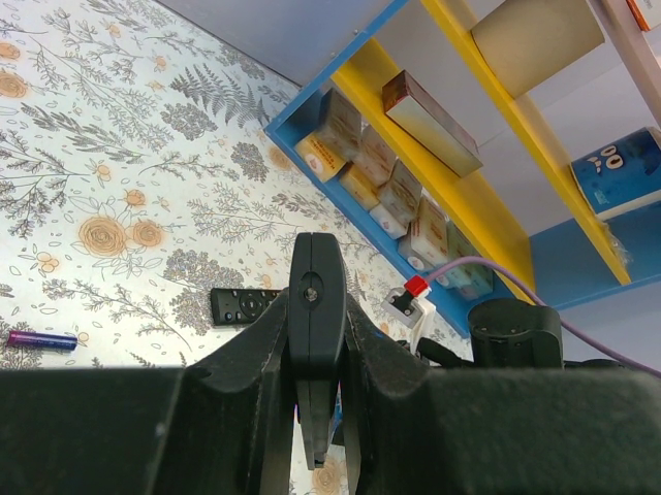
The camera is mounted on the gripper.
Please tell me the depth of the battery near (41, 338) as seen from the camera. Roughly 11.4 in.
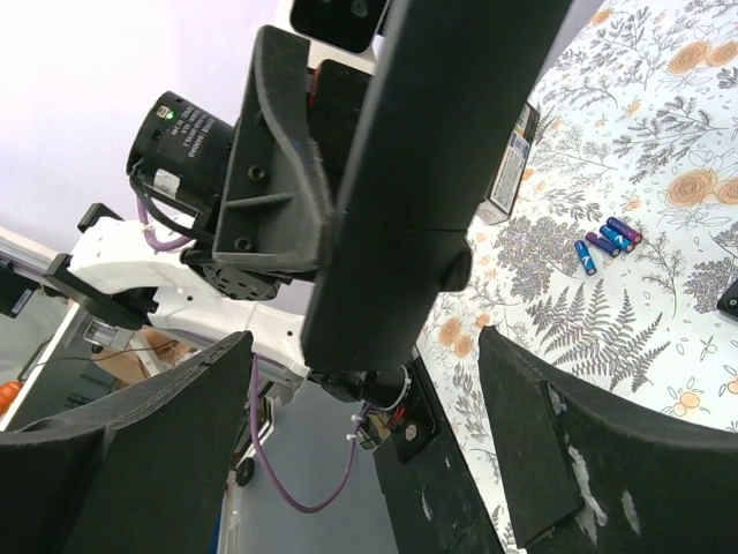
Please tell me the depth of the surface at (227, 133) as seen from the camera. Roughly 10.3 in.
